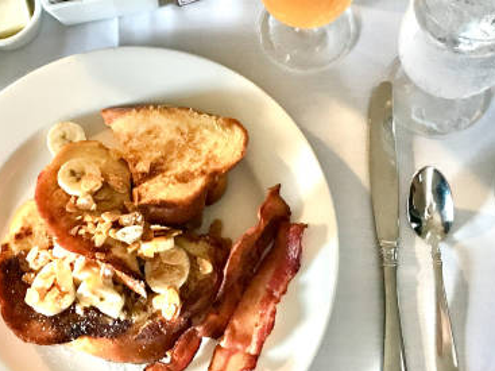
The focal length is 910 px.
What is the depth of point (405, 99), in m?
0.650
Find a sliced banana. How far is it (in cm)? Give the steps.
Pixel: (51, 289)
Edges: (38, 312), (66, 263)
Size in pixels = sqrt((66 - 38)^2 + (312 - 263)^2) = 56 px
True size: about 3.7 cm
Depth = focal length * true size / size in pixels = 910 * 3.7 / 56 = 60.1 cm
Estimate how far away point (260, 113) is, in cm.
63.4
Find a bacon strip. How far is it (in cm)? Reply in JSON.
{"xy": [228, 290], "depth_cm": 60.9}
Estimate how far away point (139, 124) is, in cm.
64.4
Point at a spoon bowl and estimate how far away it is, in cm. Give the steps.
Pixel: (430, 205)
Edges: (428, 166), (433, 238)
Size in pixels = sqrt((433 - 428)^2 + (238 - 166)^2) = 72 px
True size: about 4.8 cm
Depth = focal length * true size / size in pixels = 910 * 4.8 / 72 = 60.7 cm
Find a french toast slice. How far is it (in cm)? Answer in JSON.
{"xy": [91, 323], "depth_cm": 60.6}
